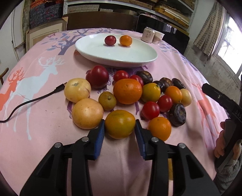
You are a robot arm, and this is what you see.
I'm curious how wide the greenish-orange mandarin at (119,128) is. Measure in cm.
3.7 centimeters

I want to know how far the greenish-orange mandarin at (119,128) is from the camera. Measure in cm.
10.1 centimeters

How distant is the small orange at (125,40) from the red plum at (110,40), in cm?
5.4 centimeters

